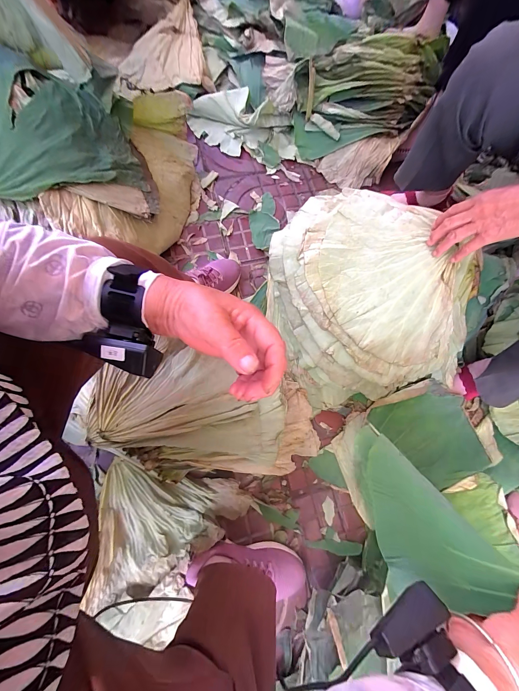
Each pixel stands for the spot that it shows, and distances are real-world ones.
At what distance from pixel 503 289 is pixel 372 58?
27.83 inches

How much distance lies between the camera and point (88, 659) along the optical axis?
0.838 feet

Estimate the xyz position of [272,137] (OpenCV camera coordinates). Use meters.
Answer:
(0.042, -0.678, 0.901)

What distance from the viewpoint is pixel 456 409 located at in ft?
2.196

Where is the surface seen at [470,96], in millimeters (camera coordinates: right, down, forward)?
(353, -417, 463)

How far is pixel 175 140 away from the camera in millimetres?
774

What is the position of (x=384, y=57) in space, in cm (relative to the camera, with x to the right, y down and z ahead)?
(35.1, -80.6, 77.5)

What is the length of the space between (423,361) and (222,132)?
0.907 metres

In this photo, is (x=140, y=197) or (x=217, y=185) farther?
(x=217, y=185)

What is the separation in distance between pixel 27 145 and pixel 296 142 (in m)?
0.711

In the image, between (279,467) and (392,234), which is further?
(279,467)

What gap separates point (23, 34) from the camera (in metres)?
0.569

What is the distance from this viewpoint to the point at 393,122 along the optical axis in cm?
81.0

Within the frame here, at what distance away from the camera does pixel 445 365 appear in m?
0.585

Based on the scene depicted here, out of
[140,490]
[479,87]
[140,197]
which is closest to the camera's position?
[479,87]

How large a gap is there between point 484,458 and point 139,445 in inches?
30.79

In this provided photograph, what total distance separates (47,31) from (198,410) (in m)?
0.739

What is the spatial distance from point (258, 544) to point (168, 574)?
0.622 feet

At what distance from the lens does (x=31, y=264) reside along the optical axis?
0.747 feet

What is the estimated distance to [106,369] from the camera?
56.8 centimetres

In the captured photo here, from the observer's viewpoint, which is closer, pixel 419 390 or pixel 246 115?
pixel 419 390

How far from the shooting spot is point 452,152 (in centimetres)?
55.3

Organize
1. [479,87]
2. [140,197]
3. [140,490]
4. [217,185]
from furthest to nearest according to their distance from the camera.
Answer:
1. [217,185]
2. [140,197]
3. [140,490]
4. [479,87]
